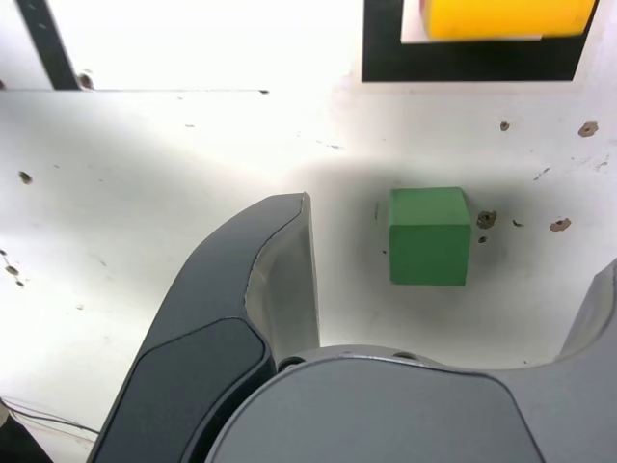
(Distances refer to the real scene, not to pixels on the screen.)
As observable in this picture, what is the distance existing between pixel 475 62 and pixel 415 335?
0.625ft

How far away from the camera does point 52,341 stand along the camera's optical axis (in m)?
0.397

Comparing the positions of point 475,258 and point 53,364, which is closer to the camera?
point 475,258

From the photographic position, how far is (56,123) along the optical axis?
0.243 meters

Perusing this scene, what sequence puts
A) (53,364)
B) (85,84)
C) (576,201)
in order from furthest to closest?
1. (53,364)
2. (85,84)
3. (576,201)

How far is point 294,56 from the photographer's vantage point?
0.628 ft

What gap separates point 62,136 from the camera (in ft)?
0.812

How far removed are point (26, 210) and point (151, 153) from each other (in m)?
0.136

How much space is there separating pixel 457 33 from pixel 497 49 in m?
0.087

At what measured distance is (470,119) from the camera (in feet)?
0.627

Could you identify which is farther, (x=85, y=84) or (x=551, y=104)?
(x=85, y=84)

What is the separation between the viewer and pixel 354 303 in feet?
0.911

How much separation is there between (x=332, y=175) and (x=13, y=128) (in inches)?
8.58

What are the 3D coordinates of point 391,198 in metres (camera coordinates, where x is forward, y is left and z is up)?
(0.213, -0.049, 0.019)

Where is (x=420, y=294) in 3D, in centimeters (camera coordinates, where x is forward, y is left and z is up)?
(26.0, -8.0, -4.3)

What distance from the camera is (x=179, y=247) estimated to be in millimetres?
282

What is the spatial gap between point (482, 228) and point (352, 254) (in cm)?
8.2

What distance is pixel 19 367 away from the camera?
0.448 meters

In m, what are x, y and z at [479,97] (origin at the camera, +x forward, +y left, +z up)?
(0.185, -0.086, 0.066)

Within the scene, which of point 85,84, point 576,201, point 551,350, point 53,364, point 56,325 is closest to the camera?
point 576,201

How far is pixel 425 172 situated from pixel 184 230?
0.555ft

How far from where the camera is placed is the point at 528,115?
185 millimetres
